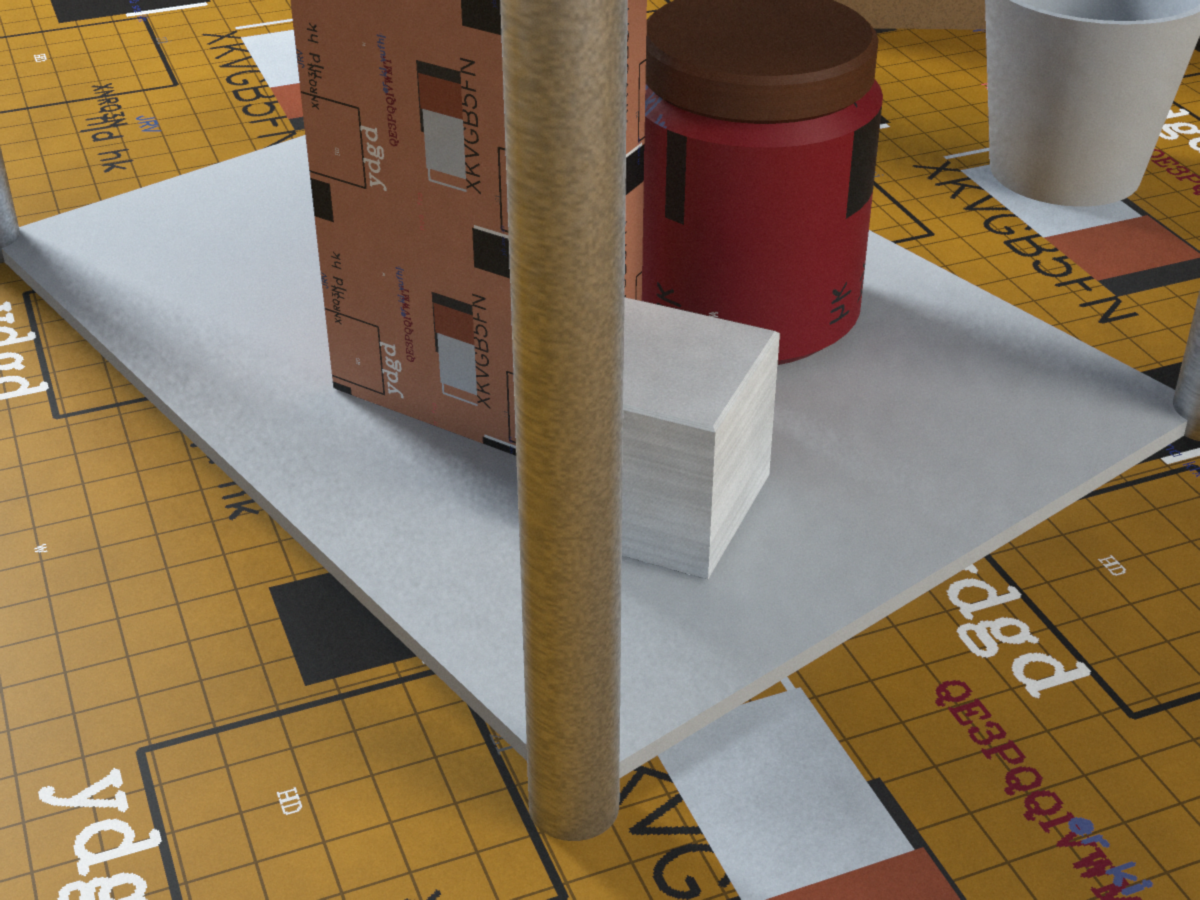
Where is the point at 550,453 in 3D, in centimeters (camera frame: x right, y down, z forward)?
(-1.0, 0.1, 33.4)

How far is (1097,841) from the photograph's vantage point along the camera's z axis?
40.0cm

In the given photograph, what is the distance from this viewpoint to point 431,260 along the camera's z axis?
48.7 cm

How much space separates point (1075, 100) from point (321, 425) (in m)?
0.298

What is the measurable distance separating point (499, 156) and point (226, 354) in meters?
0.148

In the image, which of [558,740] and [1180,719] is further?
[1180,719]

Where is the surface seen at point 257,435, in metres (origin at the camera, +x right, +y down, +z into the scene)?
(-0.104, -0.004, 0.521)

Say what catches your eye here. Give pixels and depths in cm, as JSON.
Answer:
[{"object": "jar", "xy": [760, 164], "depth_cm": 50.2}]

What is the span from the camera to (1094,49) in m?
0.603

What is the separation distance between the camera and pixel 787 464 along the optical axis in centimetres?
50.9

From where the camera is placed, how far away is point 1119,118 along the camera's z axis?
24.52 inches

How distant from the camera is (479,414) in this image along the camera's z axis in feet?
1.674

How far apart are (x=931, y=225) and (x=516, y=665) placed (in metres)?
0.283

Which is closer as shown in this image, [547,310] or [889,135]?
[547,310]

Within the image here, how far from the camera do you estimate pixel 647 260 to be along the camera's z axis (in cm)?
54.2

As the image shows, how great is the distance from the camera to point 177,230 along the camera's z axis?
0.623 m

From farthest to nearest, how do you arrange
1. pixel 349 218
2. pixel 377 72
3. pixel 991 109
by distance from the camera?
pixel 991 109 → pixel 349 218 → pixel 377 72

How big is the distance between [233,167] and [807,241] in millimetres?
255
